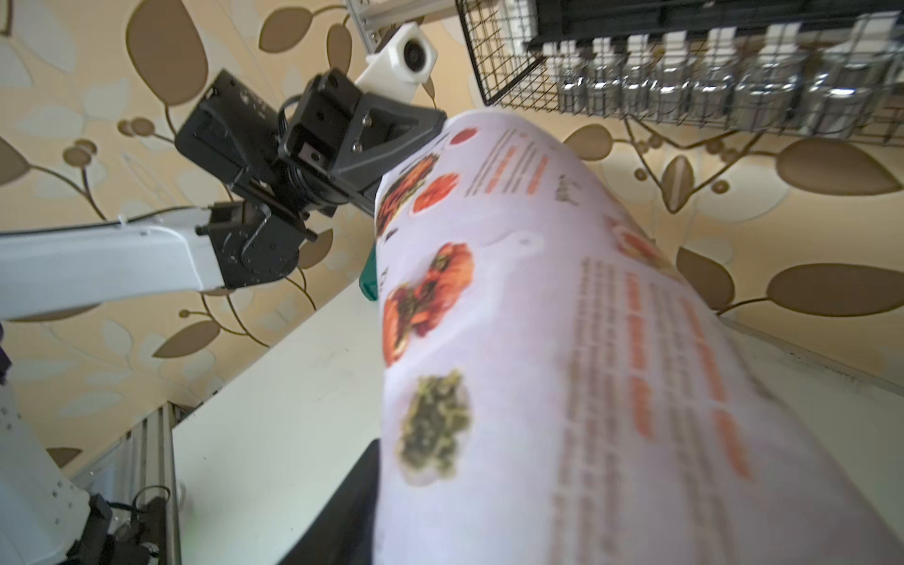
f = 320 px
Which is nearer to the fingertips of the gripper, the rack at pixel 764,65 or the menu at pixel 506,244?
The menu.
